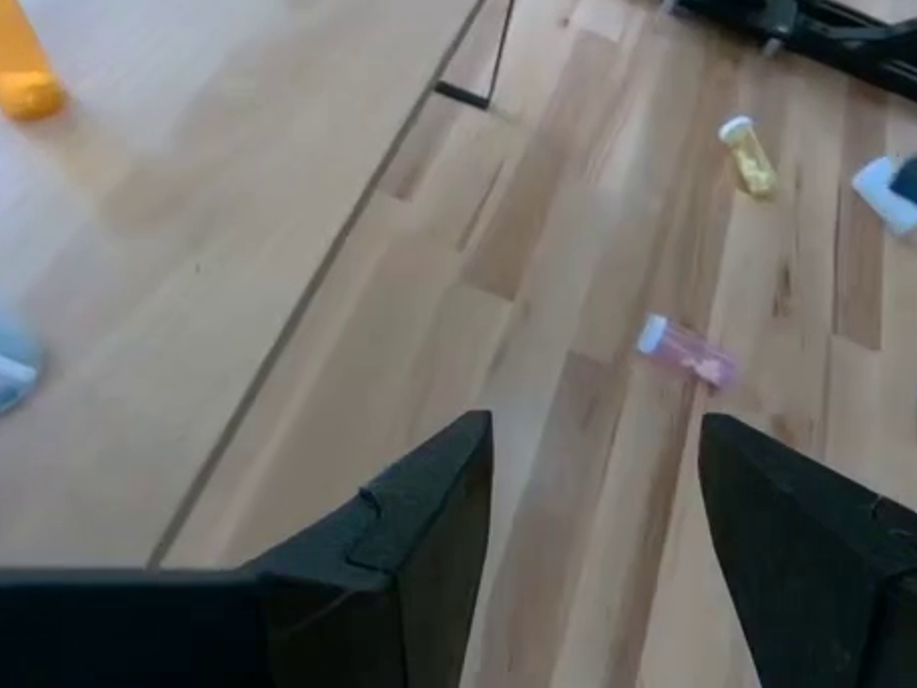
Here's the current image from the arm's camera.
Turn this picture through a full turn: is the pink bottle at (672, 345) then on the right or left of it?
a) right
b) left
a)
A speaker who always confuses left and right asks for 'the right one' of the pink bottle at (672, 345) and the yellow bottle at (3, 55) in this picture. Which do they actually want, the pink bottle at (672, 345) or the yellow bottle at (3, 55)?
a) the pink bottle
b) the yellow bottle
b)
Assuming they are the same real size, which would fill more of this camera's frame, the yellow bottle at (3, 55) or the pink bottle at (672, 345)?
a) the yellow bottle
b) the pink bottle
a)
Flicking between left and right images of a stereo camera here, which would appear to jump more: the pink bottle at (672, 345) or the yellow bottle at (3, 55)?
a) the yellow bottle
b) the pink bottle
a)
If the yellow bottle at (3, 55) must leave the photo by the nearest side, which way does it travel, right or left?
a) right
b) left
b)
